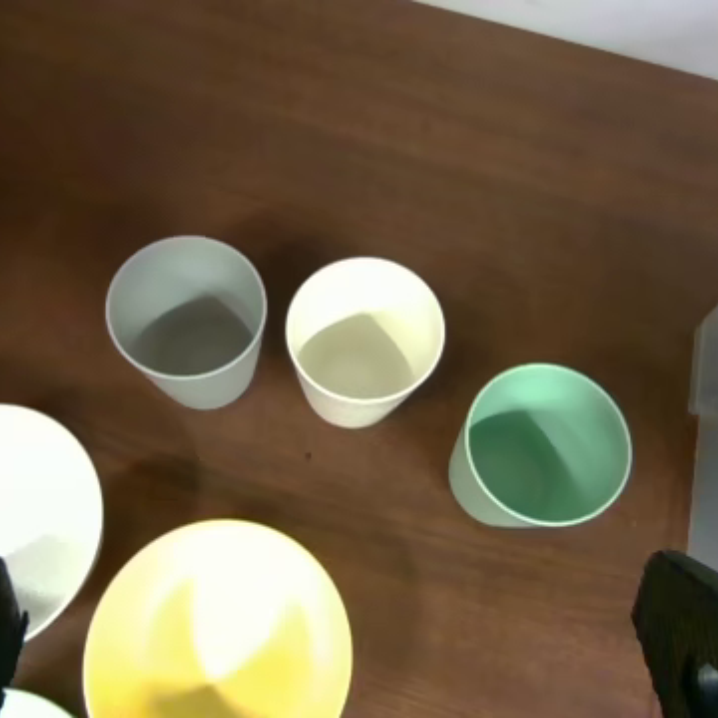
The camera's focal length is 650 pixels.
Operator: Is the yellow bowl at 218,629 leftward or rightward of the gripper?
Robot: left
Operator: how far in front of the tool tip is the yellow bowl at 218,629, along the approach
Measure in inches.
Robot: 6.6
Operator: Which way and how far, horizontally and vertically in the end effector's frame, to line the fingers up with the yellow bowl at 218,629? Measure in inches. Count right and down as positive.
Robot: -2.4, 7.8
